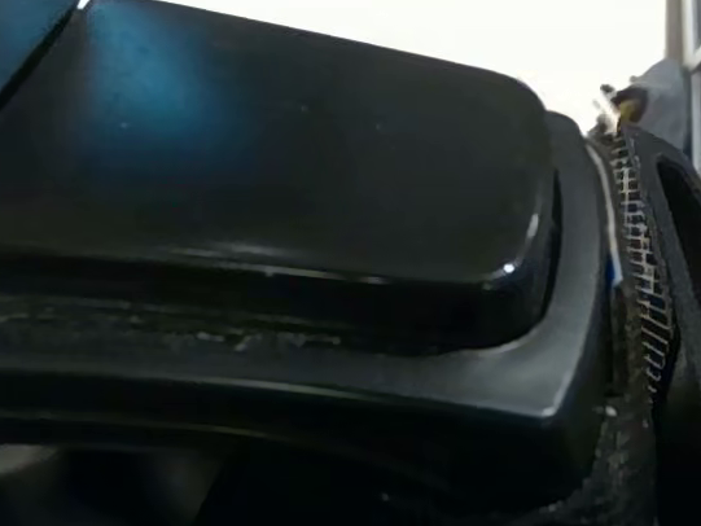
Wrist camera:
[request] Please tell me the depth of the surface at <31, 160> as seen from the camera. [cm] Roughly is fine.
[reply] 6 cm.
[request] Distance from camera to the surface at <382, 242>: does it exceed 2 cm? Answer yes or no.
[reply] Yes.
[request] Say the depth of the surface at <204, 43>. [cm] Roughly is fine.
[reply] 7 cm.
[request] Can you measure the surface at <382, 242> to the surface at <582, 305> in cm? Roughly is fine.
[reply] 2 cm.
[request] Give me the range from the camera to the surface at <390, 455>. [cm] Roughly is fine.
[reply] 6 cm.
